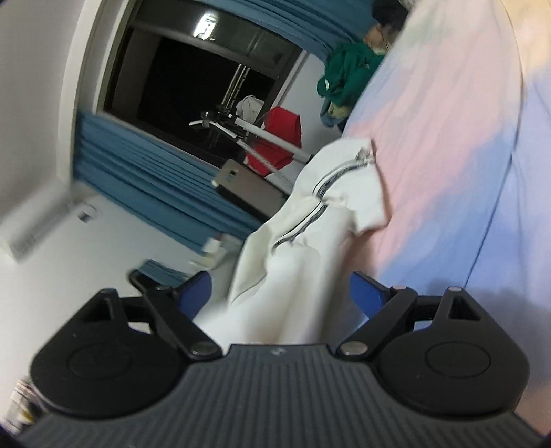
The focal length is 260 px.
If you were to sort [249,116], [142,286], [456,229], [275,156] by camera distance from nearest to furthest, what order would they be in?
[456,229] → [275,156] → [142,286] → [249,116]

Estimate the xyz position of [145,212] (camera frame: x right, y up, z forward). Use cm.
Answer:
(-137.7, 3.9, 235.5)

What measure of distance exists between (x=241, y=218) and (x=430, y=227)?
6.765ft

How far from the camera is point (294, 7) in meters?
1.282

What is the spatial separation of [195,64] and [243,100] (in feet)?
2.106

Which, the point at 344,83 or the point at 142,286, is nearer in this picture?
the point at 344,83

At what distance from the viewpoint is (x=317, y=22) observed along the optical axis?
4.376 feet

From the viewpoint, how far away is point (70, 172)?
205.4cm

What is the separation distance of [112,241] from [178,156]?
1.021 metres

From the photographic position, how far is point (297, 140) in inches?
58.65

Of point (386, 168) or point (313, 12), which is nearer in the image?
point (386, 168)

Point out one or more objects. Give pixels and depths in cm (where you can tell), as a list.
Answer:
- white garment (310,241)
- bed (465,138): 23.4 cm

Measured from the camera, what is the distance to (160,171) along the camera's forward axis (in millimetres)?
2074

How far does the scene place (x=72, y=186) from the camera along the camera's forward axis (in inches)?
84.53

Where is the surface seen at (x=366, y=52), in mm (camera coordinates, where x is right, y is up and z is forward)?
(473, 915, 1174)

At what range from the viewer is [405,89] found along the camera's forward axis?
40.6 centimetres

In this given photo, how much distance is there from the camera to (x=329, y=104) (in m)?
1.497

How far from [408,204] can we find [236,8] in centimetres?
171.5
